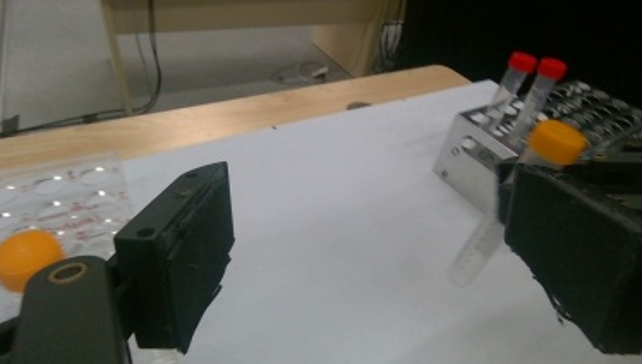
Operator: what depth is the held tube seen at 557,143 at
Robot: approx. 6.1 inches
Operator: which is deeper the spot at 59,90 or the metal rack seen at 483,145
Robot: the spot at 59,90
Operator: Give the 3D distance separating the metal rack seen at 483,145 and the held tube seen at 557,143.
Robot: approx. 7.9 inches
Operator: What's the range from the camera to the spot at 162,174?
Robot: approx. 13.6 inches
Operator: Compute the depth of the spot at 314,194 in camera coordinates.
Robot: approx. 13.9 inches
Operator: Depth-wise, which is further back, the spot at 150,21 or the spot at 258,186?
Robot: the spot at 150,21
